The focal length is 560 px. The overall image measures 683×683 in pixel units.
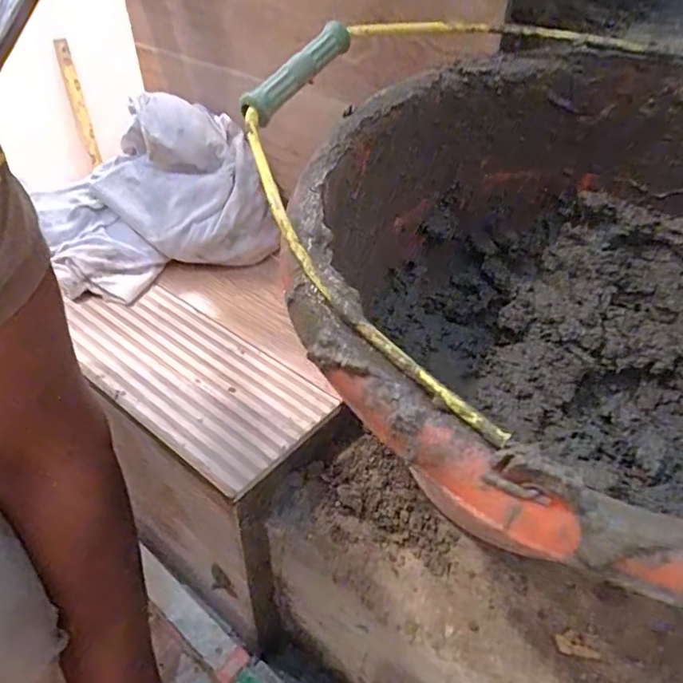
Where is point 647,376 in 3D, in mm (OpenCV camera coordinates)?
(186, 21, 340)

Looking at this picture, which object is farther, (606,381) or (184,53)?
(184,53)

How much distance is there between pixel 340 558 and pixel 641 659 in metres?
0.171

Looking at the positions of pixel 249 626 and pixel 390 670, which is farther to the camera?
pixel 249 626

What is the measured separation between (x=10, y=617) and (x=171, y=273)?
0.280 metres

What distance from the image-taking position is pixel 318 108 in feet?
1.515

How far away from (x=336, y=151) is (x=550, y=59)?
14.8 centimetres

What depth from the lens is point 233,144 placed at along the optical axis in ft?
1.656

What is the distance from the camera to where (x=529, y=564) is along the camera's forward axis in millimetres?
339

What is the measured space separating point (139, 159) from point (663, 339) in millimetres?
437

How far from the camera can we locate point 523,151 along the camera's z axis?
356mm

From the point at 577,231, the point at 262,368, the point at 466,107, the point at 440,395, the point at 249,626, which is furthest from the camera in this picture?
the point at 249,626

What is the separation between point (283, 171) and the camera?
505 mm

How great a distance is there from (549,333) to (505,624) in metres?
0.170

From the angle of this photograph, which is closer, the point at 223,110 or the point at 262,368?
the point at 262,368

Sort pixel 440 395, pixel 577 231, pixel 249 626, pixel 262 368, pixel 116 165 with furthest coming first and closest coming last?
pixel 116 165 → pixel 249 626 → pixel 262 368 → pixel 577 231 → pixel 440 395

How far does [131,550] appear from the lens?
1.232ft

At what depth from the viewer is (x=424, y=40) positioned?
14.75 inches

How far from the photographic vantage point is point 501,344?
0.364m

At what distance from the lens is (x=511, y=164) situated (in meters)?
0.364

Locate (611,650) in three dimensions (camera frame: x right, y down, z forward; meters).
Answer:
(0.146, 0.167, 0.302)

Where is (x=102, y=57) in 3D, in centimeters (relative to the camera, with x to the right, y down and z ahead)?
(-24.8, -29.4, 57.9)

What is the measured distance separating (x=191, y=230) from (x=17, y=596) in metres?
0.293
